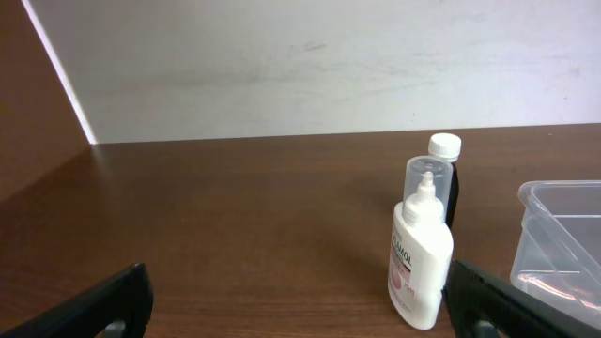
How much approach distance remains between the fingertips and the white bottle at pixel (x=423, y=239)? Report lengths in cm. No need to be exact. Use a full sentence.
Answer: The approach depth from the fingertips to the white bottle at pixel (x=423, y=239) is about 10 cm.
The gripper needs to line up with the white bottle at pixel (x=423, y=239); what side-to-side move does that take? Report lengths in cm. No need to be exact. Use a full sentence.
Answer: The lateral move that lines the hand up with the white bottle at pixel (x=423, y=239) is 9 cm to the right.
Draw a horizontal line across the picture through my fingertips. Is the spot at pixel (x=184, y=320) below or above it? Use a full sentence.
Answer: In the picture, the spot at pixel (x=184, y=320) is below the fingertips.
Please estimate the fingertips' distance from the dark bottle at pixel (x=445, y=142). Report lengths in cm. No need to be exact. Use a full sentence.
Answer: The gap from the gripper tips to the dark bottle at pixel (x=445, y=142) is around 26 cm.
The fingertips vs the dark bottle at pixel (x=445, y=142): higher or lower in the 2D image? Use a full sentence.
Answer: The fingertips are lower in the 2D image.
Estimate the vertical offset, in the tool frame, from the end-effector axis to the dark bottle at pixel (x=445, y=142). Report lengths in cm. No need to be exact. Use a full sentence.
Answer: For the arm to point straight at the dark bottle at pixel (x=445, y=142), its up/down shift in the gripper's own frame is 4 cm down.
